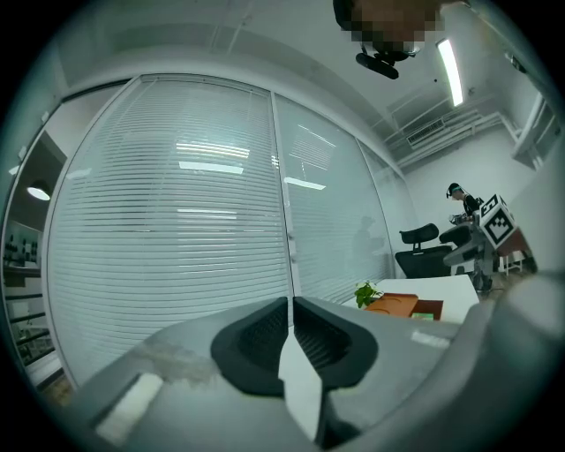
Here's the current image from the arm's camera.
Out of the spot at pixel [294, 188] and the spot at pixel [200, 326], which one is the farther away? Format: JSON
Answer:
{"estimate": "spot at pixel [294, 188]"}
Out of the spot at pixel [363, 251] and the spot at pixel [383, 124], which one is the farther away? Format: JSON
Answer:
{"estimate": "spot at pixel [383, 124]"}
Out of the spot at pixel [285, 136] and the spot at pixel [181, 130], which one is the farther away? Format: JSON
Answer:
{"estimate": "spot at pixel [285, 136]"}
If I'm looking through this camera, how far away is the spot at pixel [395, 204]? Report lengths in cm. Format: JSON
Answer:
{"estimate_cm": 139.8}
The spot at pixel [383, 124] from the spot at pixel [200, 326], distance? Report lengths in cm. Format: JSON
Answer:
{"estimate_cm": 317.9}
